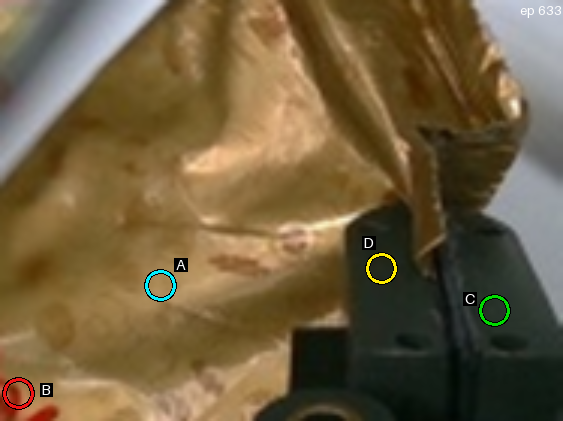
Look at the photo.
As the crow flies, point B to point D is 7 cm.
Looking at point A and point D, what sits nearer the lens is point D.
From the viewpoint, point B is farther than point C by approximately 6 cm.
